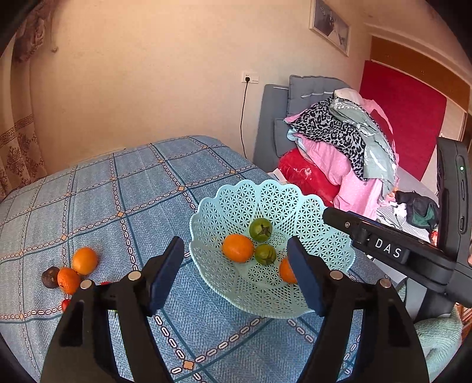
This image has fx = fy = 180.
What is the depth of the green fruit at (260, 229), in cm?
25.0
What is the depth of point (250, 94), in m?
1.303
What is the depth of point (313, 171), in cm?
125.7
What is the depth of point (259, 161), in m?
1.681
